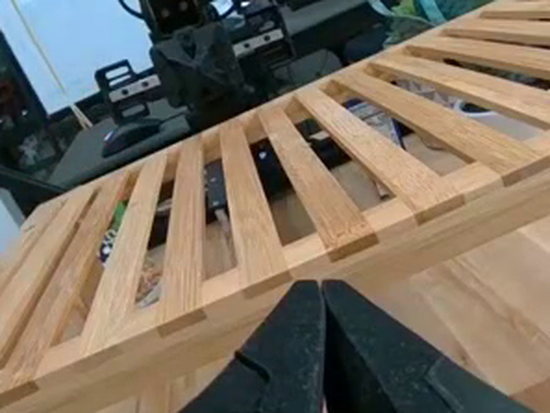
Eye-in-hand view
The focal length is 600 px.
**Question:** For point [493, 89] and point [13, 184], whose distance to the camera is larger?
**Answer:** Point [13, 184].

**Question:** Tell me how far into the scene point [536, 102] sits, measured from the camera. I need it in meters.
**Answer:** 0.214 m.

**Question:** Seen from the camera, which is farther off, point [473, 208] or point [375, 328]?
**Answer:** Point [473, 208].

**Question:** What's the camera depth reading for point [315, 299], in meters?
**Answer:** 0.095 m.

